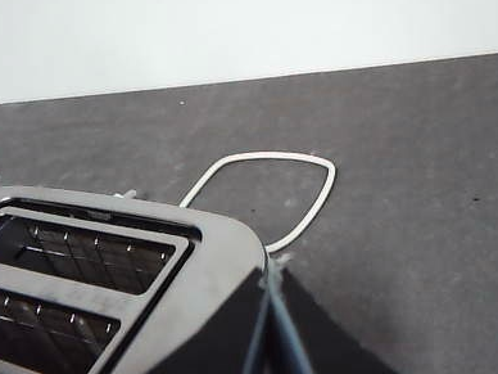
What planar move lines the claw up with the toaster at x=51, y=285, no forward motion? left by 4.8 in and down by 4.0 in
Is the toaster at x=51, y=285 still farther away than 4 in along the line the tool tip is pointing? yes
